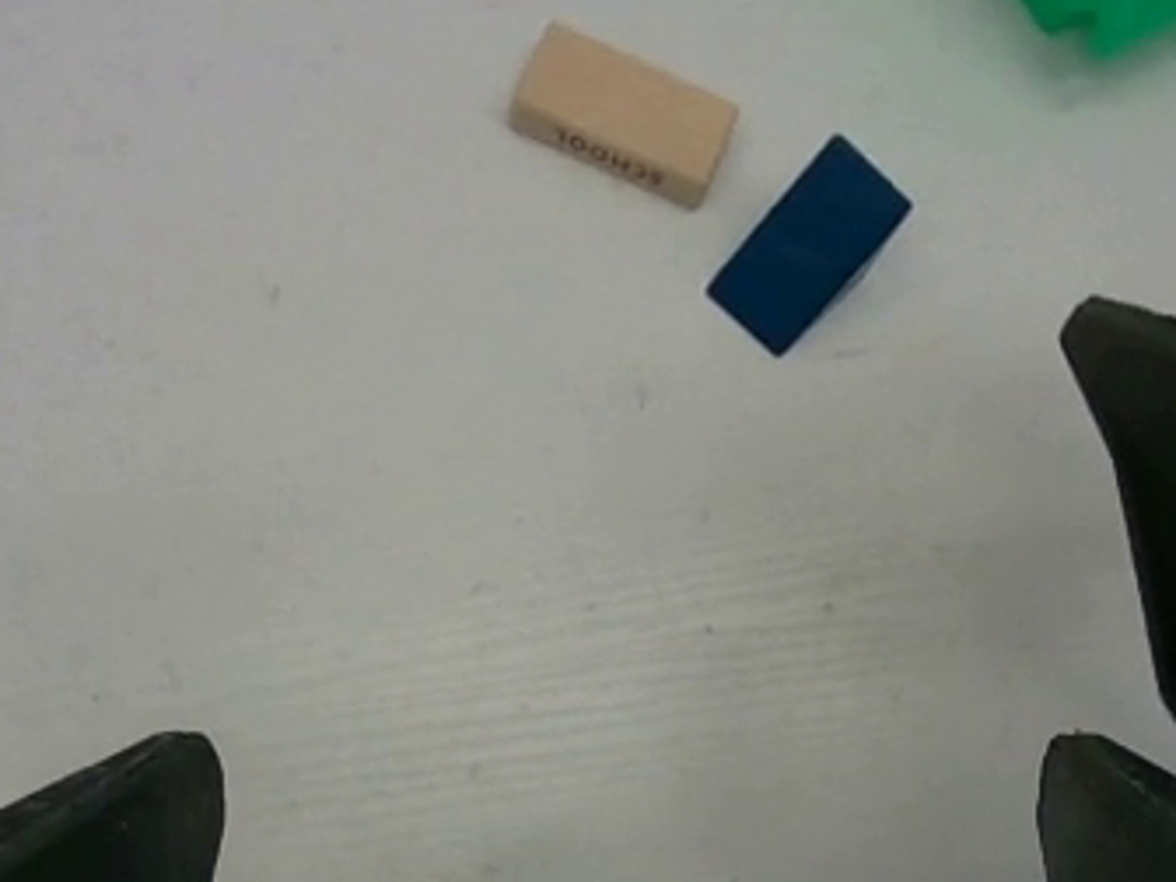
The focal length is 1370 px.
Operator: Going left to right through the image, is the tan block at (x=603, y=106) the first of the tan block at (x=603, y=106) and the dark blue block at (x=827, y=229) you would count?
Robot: yes
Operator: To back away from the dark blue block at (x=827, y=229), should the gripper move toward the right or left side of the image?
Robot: left
